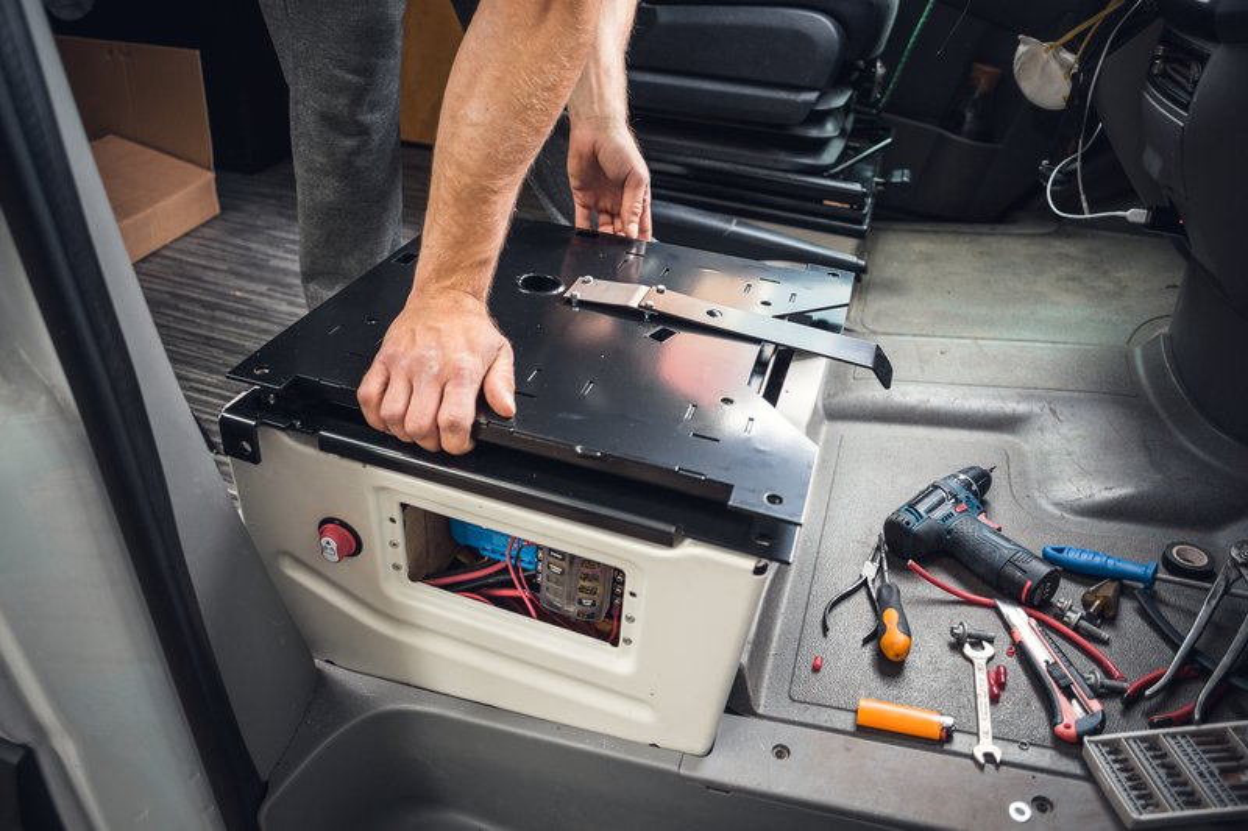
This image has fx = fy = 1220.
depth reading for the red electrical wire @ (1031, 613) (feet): 3.6
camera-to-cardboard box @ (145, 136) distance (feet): 6.4
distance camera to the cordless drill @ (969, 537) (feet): 3.8
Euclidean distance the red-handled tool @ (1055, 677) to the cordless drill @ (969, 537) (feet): 0.5
